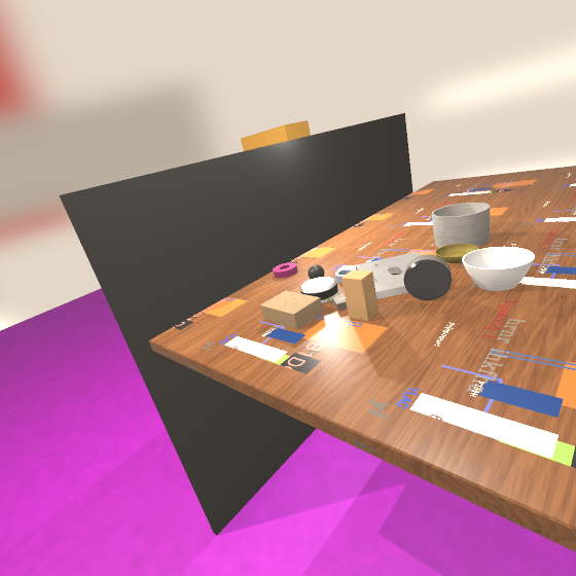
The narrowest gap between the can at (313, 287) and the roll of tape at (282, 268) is 6.3in.
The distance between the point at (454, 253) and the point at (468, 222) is 3.2in.
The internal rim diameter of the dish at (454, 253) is 3.5in.
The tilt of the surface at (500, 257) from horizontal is 66°.
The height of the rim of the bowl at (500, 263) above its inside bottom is 2.1in.
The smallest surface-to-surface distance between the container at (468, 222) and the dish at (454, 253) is 0.7in.
